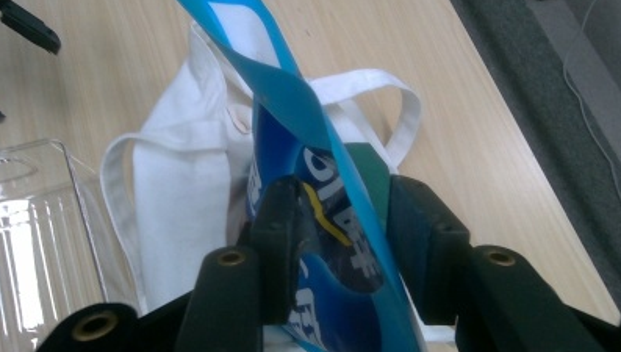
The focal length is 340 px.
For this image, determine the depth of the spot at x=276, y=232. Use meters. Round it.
0.07 meters
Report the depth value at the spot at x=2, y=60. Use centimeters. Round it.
33 centimeters
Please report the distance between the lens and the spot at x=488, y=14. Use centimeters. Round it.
125 centimeters
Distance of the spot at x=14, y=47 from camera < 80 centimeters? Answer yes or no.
yes
